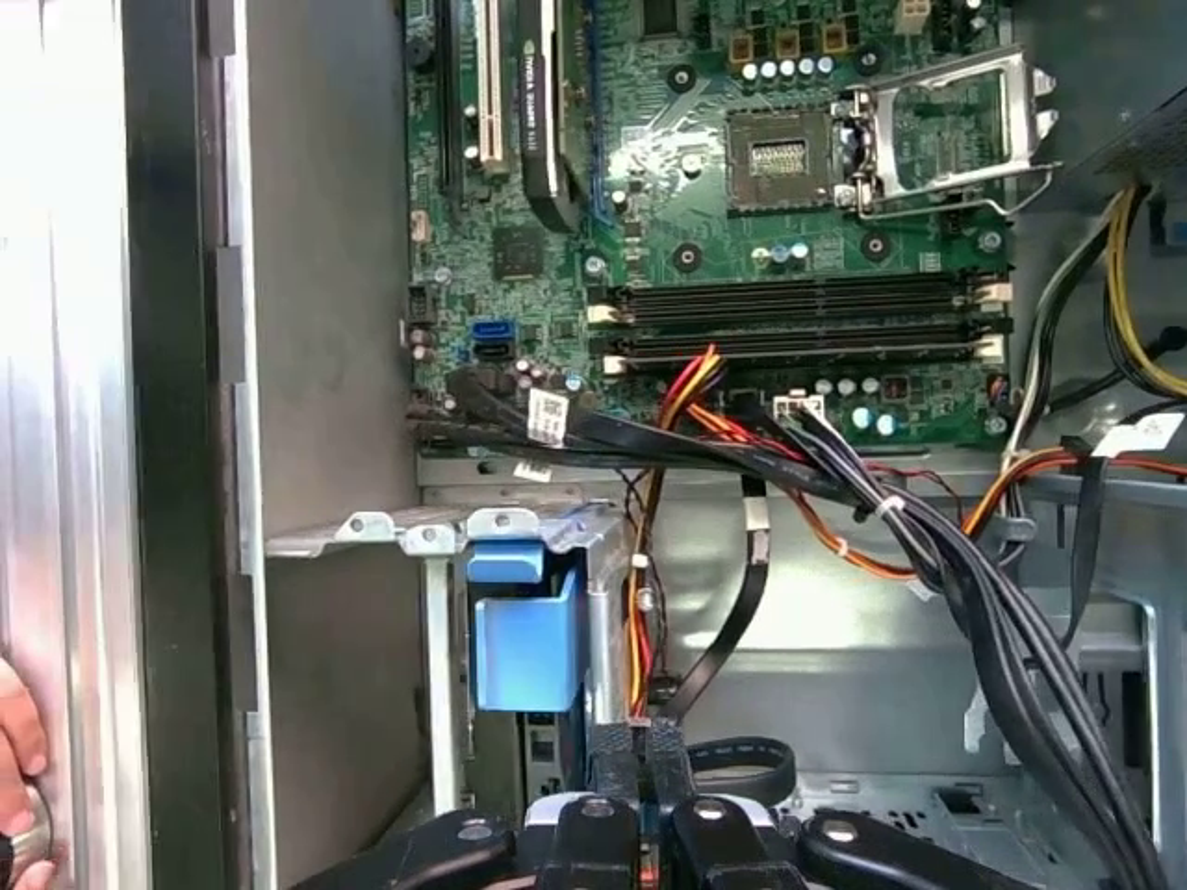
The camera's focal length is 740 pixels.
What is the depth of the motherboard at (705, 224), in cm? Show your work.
Physical span ≈ 24.2 cm
Edges: (410, 224), (1008, 224)
Span in the image = 1008 - 410 = 598 px
Distance from the camera = focal length × physical span / span in the image = 740 × 24.2 / 598 = 29.9 cm
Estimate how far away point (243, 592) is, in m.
0.169
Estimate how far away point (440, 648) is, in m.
0.177
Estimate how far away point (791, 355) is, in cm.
27.4
